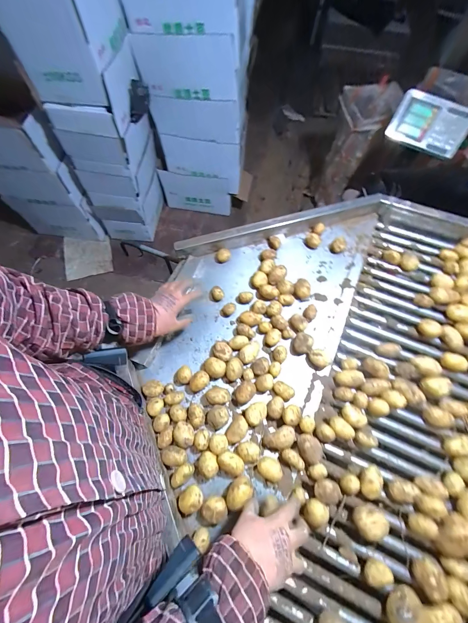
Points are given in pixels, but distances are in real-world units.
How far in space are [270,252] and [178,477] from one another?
51.9 cm

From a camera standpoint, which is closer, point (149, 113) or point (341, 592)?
point (341, 592)

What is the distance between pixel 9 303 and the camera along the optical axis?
0.308 metres

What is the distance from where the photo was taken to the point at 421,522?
44.0 cm

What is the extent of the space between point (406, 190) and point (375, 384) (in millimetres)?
830

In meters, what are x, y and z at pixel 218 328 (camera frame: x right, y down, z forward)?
(-0.036, 0.039, 0.621)

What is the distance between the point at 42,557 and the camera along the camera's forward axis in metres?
0.146

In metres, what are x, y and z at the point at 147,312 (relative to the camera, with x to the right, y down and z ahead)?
(-0.157, 0.002, 0.483)

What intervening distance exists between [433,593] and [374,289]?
0.538 meters

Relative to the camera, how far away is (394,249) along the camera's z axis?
2.259 ft

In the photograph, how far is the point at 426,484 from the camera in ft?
1.534

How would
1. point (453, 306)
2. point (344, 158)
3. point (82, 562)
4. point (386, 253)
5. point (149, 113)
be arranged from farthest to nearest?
point (344, 158)
point (149, 113)
point (386, 253)
point (453, 306)
point (82, 562)

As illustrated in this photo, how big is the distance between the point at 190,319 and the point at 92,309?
0.189m

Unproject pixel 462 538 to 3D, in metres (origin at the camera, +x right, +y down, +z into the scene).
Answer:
(0.353, 0.351, 0.414)

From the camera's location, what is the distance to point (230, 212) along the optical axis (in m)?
1.606

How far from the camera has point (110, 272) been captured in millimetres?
1436

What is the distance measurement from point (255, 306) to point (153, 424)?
322 millimetres

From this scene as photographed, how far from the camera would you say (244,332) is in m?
0.594

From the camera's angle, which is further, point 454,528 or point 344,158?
point 344,158

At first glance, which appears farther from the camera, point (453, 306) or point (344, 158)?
point (344, 158)

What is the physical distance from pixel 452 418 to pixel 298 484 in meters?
0.316

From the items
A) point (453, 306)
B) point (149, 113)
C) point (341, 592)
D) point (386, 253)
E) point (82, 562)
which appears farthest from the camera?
point (149, 113)

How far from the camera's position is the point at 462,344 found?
563 mm
